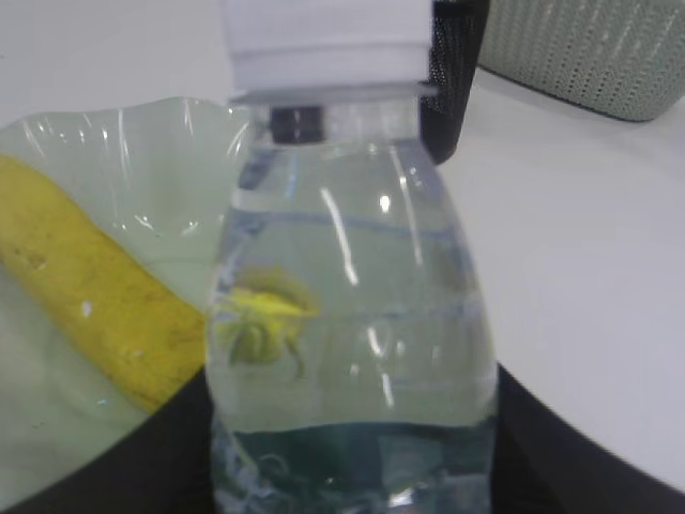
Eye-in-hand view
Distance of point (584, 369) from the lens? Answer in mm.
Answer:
238 mm
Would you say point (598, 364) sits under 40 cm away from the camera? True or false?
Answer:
true
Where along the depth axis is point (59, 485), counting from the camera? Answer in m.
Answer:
0.067 m
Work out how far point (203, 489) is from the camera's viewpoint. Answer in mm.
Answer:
81 mm
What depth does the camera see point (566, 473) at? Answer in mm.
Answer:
70 mm
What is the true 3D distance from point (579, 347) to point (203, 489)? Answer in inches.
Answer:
8.4 in
